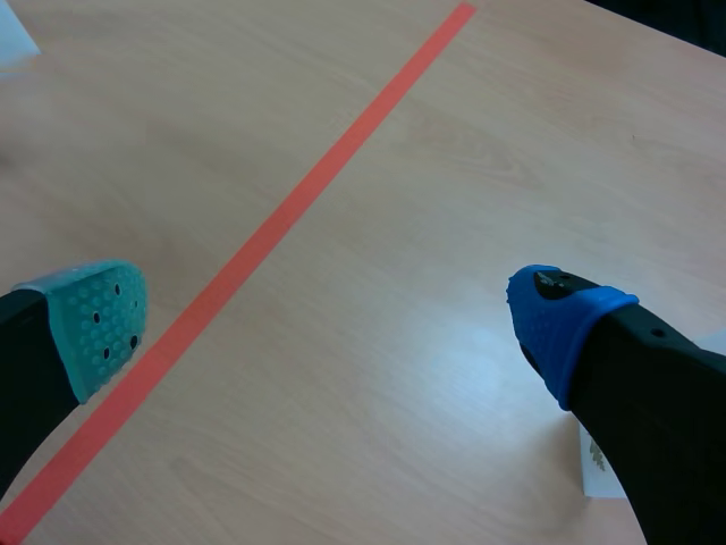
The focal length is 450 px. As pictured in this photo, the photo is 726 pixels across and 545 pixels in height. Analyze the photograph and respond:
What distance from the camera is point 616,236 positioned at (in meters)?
0.375

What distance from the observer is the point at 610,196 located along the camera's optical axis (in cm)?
39.3

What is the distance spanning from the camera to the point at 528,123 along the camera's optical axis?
422 mm

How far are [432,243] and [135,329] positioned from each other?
27.1 centimetres

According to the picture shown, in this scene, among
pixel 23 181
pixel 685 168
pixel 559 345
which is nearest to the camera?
pixel 559 345

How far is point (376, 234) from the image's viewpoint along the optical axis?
0.350 metres

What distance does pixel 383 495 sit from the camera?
27.1 centimetres

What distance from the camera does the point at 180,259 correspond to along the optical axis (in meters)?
0.325

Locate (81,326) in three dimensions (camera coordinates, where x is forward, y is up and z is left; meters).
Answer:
(0.089, -0.011, 0.058)

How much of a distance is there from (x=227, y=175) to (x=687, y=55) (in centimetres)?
52.0

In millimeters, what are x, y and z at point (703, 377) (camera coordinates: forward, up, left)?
(62, -15, -47)

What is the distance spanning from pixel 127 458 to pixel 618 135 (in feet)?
1.595

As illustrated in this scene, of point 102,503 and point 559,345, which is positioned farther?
point 102,503

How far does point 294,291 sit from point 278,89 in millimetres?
204

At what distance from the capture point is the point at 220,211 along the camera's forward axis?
0.346m

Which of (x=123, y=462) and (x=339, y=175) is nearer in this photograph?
(x=123, y=462)

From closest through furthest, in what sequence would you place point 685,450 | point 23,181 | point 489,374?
point 685,450 → point 489,374 → point 23,181

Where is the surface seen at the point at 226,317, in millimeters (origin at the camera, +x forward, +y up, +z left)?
(309, -33, 100)

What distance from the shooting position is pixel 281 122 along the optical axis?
39.1 cm

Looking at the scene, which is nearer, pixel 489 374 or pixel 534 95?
pixel 489 374

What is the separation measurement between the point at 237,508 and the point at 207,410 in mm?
61

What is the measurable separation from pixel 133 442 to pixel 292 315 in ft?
0.409

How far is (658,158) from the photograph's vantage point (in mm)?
419
